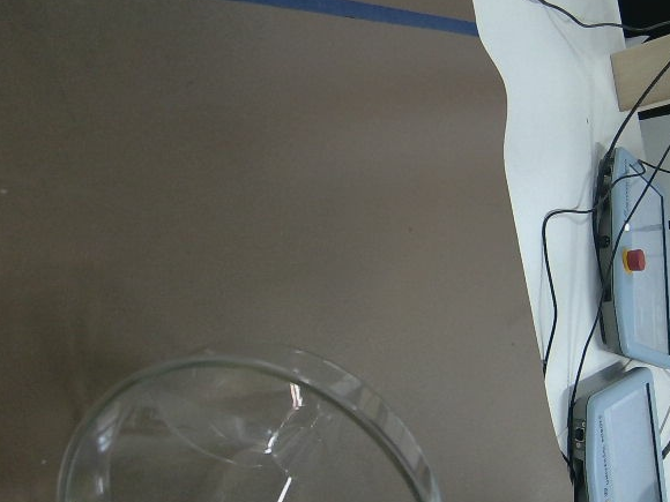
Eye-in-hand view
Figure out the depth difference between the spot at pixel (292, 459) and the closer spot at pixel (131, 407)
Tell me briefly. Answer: That's about 38 mm.
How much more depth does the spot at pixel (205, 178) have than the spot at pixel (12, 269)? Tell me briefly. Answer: 49 mm, approximately.
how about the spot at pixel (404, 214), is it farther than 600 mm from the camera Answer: no
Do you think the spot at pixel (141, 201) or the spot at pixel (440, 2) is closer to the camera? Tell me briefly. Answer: It looks like the spot at pixel (141, 201) is nearer.
